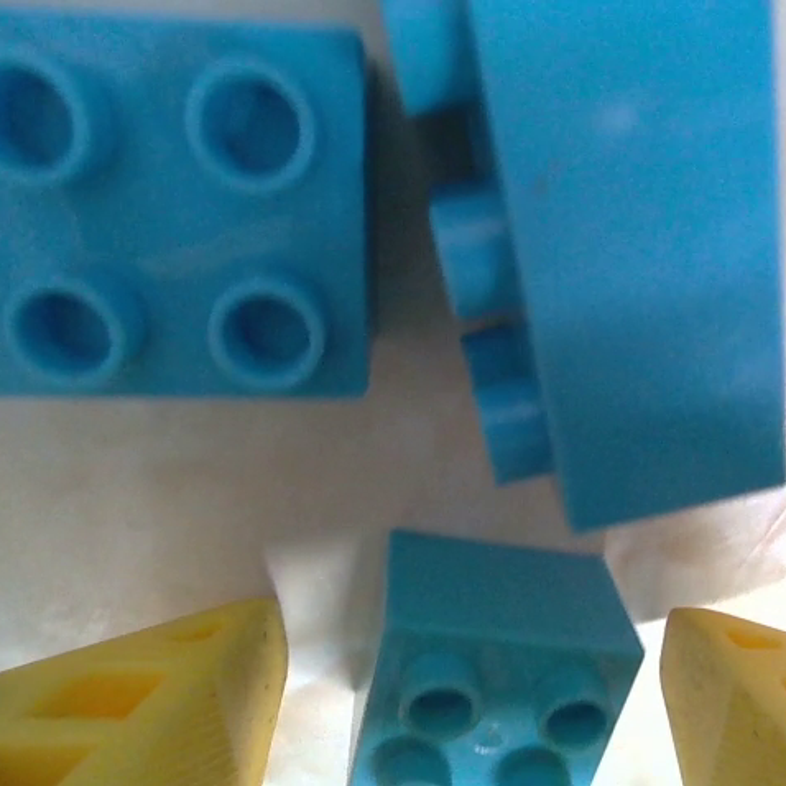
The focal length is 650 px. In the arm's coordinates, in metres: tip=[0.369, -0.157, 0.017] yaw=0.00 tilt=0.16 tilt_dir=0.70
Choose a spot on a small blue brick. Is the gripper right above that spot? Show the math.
Small blue brick: pixel (492, 691)
Spot straight below the gripper: (476, 636)
Error right in the image ≈ 0.000 m
Error up in the image ≈ 0.006 m (as if seen from straight overhead; perspective puts the point's pixel below the landing spot)
Image right, in the arm's axes = (cos(yaw), sin(yaw)) = (cos(0.00), sin(0.00)) = (1.000, 0.000)
Image up, in the arm's axes = (-sin(yaw), cos(yaw)) = (0.000, 1.000)
Move = error right × image right + error up × image up = 0.000 × (1.000, 0.000) + 0.006 × (0.000, 1.000) = (0.000, 0.006) m
Target = tip + move = (0.369, -0.157) + (0.000, 0.006) = (0.369, -0.151) m
Distance to move = √(0.000² + 0.006²) = 0.006 m
Lined up (within 0.02 m)? 0.006 < 0.02, so yes
